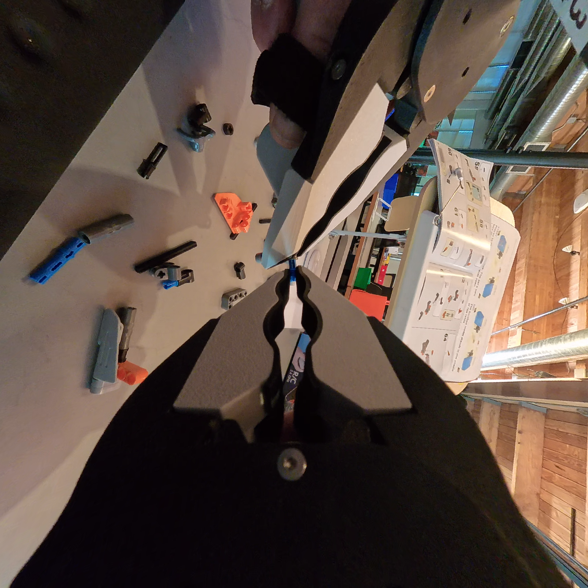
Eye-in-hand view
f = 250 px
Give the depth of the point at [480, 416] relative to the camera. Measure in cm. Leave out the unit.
481.1
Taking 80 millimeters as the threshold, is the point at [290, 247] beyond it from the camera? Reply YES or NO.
YES
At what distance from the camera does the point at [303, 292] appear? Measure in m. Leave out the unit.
0.118
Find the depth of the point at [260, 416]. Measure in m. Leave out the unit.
0.072
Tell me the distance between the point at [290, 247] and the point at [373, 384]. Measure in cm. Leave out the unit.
9.0
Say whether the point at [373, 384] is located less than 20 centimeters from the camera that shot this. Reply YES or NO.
YES
